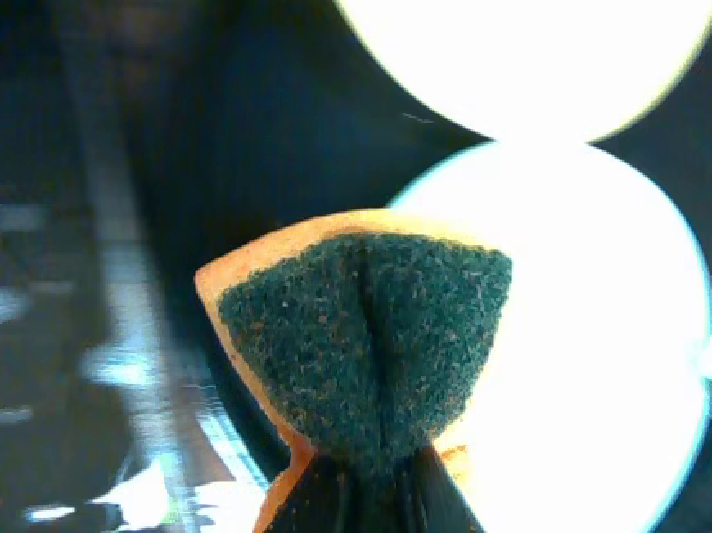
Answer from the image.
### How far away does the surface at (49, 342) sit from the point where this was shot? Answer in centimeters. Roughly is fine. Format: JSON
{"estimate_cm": 16}

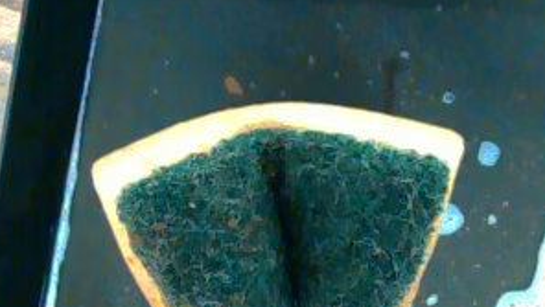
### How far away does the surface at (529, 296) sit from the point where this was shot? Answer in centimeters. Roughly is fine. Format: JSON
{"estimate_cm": 20}

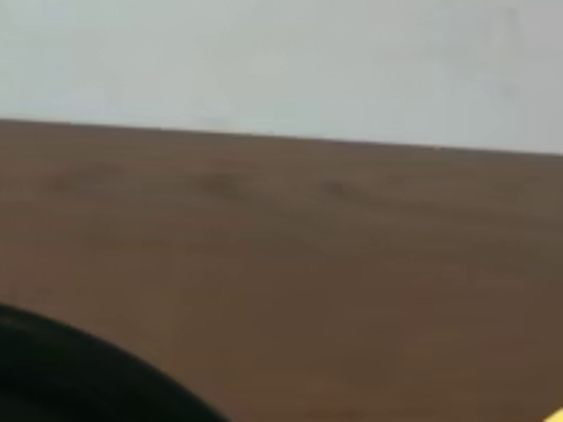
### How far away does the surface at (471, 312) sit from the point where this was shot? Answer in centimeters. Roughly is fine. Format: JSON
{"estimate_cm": 49}

